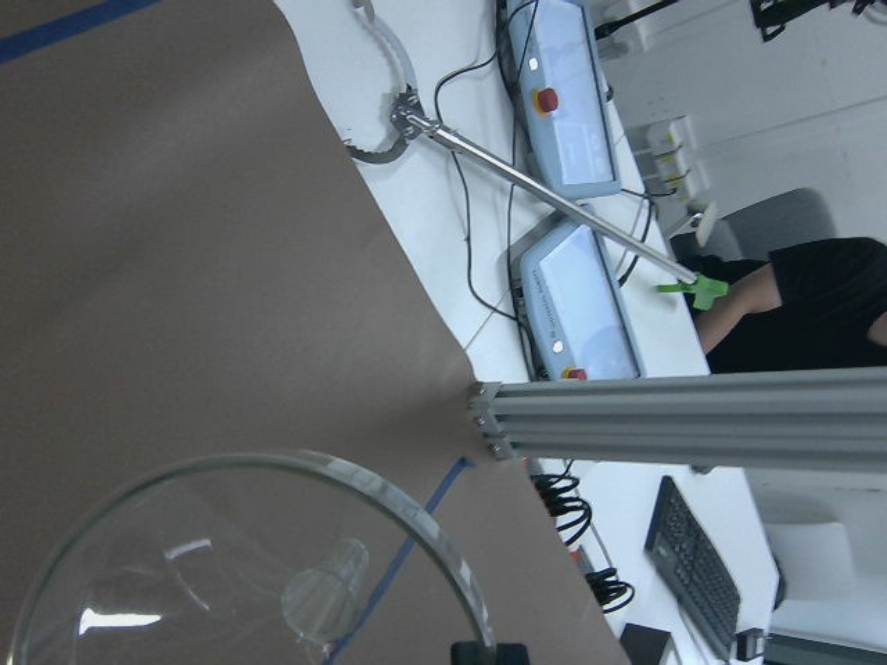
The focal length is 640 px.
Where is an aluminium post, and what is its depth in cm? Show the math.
Location: (692, 416)
Edge pixels: (681, 378), (681, 463)
Span in the image = 463 - 378 = 85 px
Real span ≈ 6.2 cm
Depth = focal length · real span / span in the image = 640 · 6.2 / 85 = 46.7 cm
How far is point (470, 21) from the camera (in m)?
0.78
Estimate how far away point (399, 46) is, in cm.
66.1
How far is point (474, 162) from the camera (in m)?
0.75
